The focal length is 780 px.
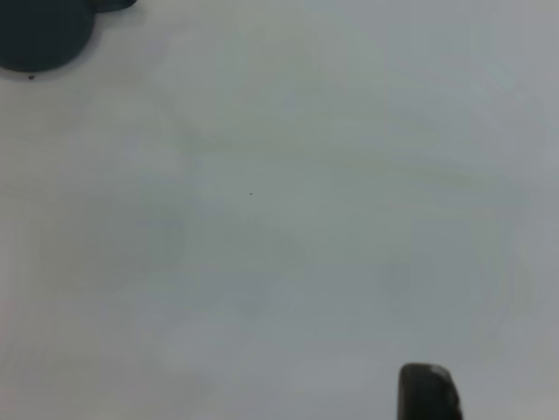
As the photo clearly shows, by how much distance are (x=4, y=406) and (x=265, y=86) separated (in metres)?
0.279

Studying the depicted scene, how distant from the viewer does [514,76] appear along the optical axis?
1.918 feet

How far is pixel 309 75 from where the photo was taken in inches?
23.02

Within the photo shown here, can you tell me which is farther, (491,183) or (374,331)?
(491,183)

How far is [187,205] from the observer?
534 mm

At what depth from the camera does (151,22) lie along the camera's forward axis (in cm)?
60.7

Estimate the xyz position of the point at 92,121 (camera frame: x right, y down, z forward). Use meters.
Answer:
(-0.134, -0.063, 0.565)

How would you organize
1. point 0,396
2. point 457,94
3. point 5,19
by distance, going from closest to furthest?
point 0,396 → point 5,19 → point 457,94

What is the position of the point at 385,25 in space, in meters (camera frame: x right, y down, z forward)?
(0.083, -0.144, 0.607)

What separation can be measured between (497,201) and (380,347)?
0.135 meters

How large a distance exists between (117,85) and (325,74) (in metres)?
0.153

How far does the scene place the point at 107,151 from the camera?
554mm

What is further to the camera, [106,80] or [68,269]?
[106,80]

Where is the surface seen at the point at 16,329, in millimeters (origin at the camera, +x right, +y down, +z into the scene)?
(-163, 74, 494)

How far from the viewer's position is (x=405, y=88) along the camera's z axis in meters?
0.580

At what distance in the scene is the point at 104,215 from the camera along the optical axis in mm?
530

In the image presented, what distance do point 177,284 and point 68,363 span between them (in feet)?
0.265

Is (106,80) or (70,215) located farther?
(106,80)

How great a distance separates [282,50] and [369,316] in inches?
8.65

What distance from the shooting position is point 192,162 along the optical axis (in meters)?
0.550

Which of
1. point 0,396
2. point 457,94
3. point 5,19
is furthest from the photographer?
point 457,94

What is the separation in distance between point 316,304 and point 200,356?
8.0cm

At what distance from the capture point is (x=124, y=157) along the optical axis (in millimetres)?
551
